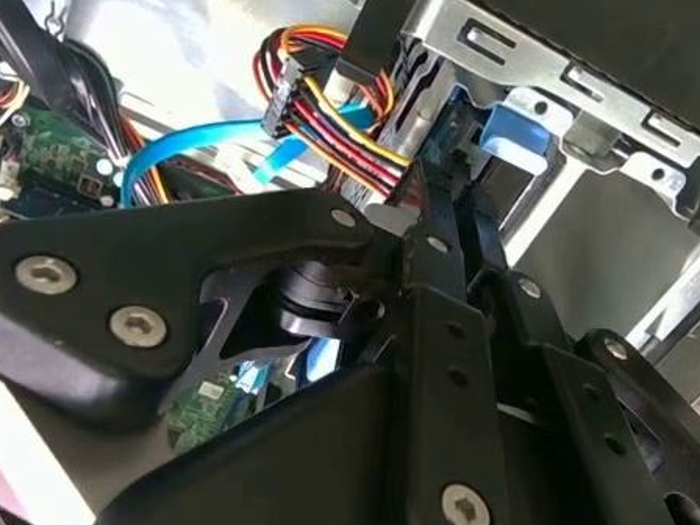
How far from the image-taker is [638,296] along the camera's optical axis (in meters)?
0.179

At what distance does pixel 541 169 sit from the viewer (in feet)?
0.479

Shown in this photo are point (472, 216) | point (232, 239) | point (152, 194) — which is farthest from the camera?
point (152, 194)

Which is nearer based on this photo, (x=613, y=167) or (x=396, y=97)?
(x=613, y=167)

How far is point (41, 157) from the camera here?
1.028ft

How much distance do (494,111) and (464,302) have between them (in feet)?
0.196

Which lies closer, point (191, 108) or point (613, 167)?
point (613, 167)

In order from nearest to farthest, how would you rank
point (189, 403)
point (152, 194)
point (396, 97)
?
point (396, 97) < point (152, 194) < point (189, 403)

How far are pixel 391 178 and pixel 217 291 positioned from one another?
0.080 metres

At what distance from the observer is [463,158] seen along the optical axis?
6.21 inches

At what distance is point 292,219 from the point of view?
10.5 centimetres

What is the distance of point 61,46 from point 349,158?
107 millimetres

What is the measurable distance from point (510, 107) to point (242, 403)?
0.943ft

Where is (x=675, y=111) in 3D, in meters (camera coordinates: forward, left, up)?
(0.124, -0.068, 0.032)

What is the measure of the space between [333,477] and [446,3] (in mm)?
93

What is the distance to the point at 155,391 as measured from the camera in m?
0.070

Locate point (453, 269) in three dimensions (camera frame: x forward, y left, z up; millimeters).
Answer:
(117, -20, -1)

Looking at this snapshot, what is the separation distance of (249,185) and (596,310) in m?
0.145

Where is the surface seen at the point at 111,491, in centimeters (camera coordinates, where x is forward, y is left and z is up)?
(6.5, 2.4, -2.3)

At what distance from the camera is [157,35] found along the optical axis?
0.295m

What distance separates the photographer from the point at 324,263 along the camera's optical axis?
0.106 metres

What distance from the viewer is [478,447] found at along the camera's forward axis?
7.2 cm

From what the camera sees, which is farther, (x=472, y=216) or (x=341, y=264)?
(x=472, y=216)
